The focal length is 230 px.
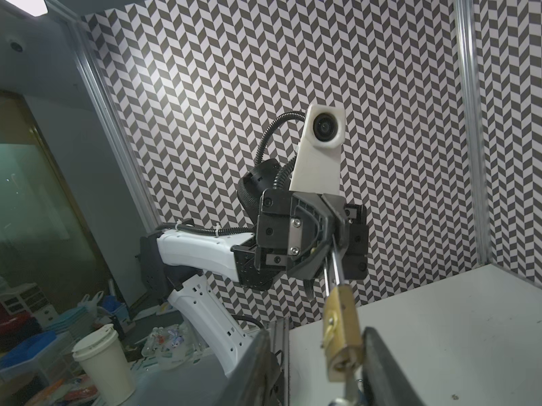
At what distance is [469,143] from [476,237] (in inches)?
11.93

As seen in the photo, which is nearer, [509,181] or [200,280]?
[200,280]

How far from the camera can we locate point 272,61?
0.647 meters

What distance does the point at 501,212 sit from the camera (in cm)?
57.6

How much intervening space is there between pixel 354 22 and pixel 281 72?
0.773ft

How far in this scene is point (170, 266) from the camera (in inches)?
17.37

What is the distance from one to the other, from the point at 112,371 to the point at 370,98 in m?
0.989

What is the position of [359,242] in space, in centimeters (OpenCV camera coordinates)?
(8.0, 3.4, 19.0)

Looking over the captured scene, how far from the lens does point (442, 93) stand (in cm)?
61.1

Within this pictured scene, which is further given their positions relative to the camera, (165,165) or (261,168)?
(165,165)

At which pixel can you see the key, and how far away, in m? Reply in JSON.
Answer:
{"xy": [348, 388], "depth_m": 0.056}

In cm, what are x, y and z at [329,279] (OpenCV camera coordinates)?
(3.1, 3.8, 11.4)

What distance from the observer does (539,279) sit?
488mm

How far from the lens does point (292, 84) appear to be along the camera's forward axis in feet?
2.132

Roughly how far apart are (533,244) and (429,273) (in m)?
0.285

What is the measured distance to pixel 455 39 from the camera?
0.589 m

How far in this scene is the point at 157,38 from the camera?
664 mm
